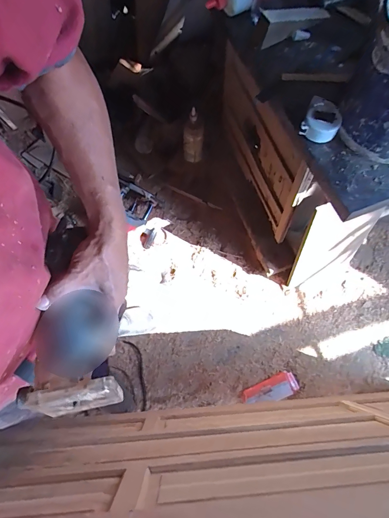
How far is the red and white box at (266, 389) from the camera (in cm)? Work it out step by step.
Edge pixels: (243, 402), (294, 376)
Physical size ≈ 21.0 cm
Size in pixels = √((294 − 243)² + (402 − 376)²) = 57 px
Focal length ≈ 330 px
Depth = focal length × physical size / size in pixels = 330 × 21.0 / 57 = 121.6 cm
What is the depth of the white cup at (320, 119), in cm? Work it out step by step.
Edge pixels: (331, 101), (313, 142)
Physical size ≈ 7.5 cm
Size in pixels = √((331 − 313)² + (142 − 101)²) = 45 px
Depth = focal length × physical size / size in pixels = 330 × 7.5 / 45 = 55.0 cm
